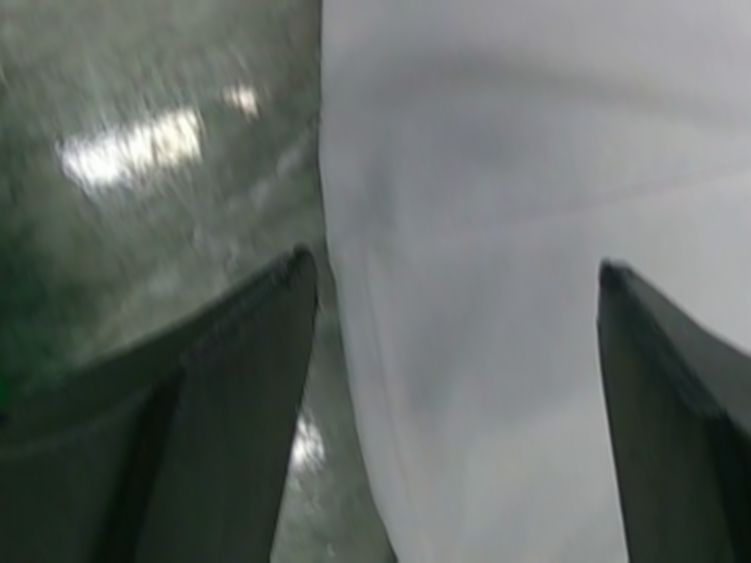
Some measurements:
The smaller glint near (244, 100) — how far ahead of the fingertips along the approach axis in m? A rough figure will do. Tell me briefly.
Around 0.08 m to go.
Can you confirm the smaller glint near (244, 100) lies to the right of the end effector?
no
